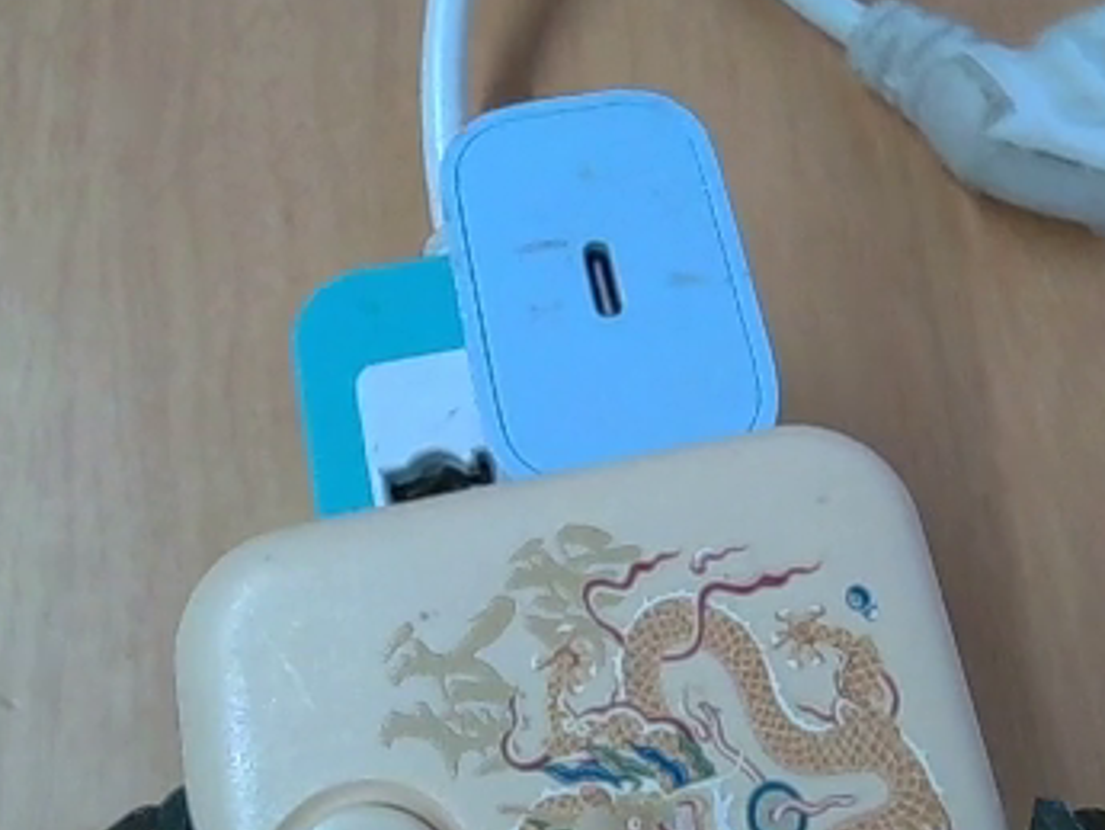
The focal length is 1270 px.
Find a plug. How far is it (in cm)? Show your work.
Location: (1087, 123)
Endpoints: (1056, 215), (1059, 23)
Size in the image = √((1059 − 1056)² + (215 − 23)²) = 192 px
Real size ≈ 3.0 cm
Depth = focal length × real size / size in the image = 1270 × 3.0 / 192 = 19.8 cm
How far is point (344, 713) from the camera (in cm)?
8.7
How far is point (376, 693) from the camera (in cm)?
8.8
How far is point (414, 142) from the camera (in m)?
0.208
